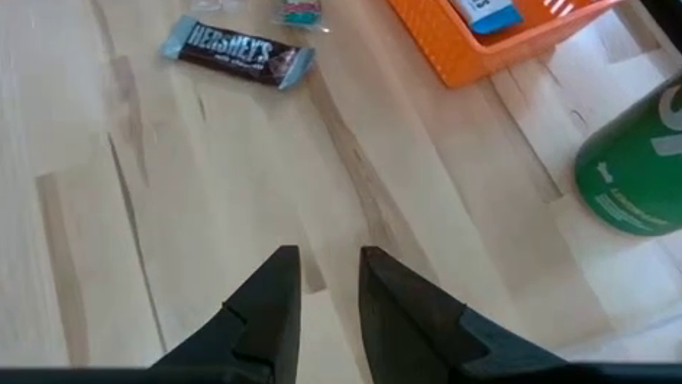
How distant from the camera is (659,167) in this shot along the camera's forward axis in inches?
8.72

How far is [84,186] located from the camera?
9.70 inches

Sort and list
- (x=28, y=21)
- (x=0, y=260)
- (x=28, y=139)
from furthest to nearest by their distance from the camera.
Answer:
(x=28, y=21) > (x=28, y=139) > (x=0, y=260)

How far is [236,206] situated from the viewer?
25.3cm

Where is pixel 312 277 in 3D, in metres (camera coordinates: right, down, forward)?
(-0.015, 0.044, 0.244)

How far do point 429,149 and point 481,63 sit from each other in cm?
5.5

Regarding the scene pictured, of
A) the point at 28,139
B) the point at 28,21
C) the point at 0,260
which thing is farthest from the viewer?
the point at 28,21

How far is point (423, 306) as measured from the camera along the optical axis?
0.256ft

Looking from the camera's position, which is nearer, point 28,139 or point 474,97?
point 28,139

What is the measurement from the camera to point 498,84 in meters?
0.302

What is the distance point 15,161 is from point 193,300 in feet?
0.425

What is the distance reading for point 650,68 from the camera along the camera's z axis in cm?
31.9

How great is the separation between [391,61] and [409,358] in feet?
0.815

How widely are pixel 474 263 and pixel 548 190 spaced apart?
0.064 metres

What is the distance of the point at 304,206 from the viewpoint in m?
0.258

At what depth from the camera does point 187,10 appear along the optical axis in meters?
0.296

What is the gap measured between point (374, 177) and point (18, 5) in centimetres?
25.2

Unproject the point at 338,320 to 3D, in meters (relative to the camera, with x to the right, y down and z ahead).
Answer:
(-0.002, 0.065, 0.238)

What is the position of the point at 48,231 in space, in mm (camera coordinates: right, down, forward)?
(-155, 21, 235)

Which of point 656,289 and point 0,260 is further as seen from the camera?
point 656,289

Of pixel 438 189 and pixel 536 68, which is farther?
pixel 536 68

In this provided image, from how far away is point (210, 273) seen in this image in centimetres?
23.9

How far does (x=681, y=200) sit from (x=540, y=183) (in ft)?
0.222
